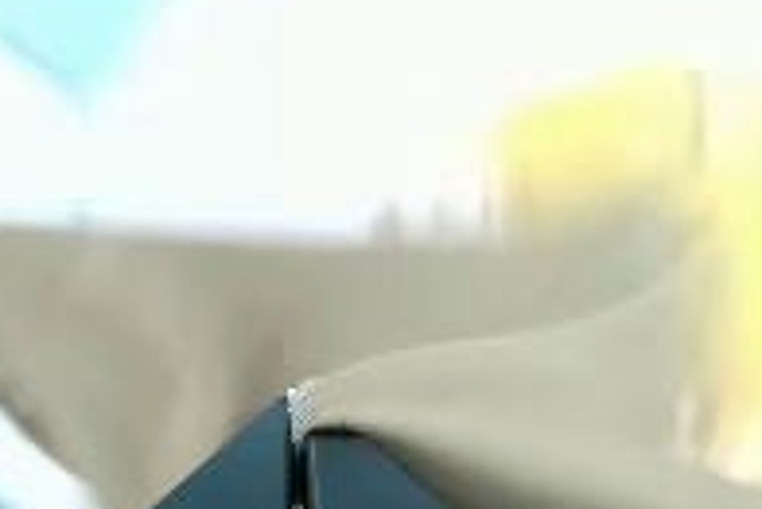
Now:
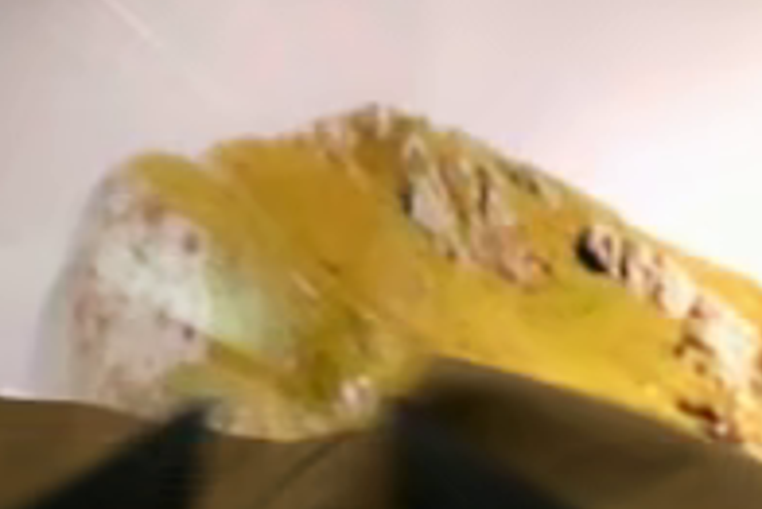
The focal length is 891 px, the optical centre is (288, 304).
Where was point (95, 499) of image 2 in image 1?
on the gripper
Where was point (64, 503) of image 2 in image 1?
on the gripper
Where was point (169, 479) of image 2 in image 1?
on the gripper
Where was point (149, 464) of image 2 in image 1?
on the gripper
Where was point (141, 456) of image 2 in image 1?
on the gripper
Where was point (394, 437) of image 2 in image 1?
on the gripper
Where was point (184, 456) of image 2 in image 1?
on the gripper
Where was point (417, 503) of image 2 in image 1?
on the gripper
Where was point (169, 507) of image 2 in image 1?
on the gripper
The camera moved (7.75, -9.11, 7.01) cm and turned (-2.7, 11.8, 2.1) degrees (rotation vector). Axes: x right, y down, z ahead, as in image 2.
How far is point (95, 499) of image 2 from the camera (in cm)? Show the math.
In image 1: it moves with the camera, so can't triangulate
Estimated depth ≈ 14.1 cm
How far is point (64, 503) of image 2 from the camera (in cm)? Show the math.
In image 1: it moves with the camera, so can't triangulate
Estimated depth ≈ 13.9 cm
